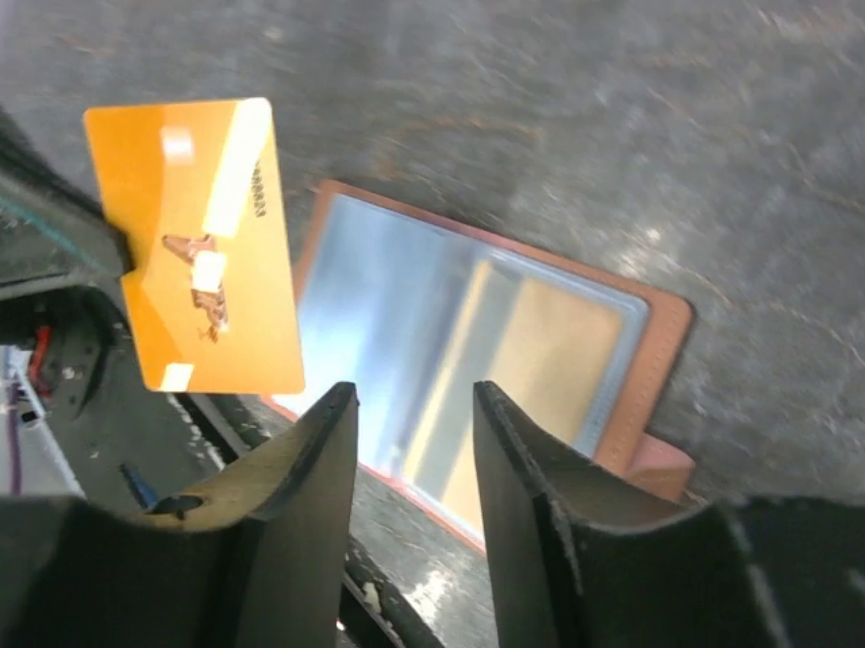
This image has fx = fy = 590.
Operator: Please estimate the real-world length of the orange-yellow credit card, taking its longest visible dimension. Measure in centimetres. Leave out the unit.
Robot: 8.3
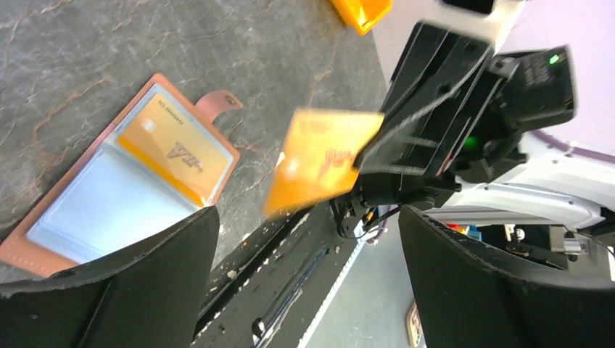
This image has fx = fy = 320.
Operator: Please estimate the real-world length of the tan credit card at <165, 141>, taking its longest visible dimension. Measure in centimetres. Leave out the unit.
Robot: 8.5
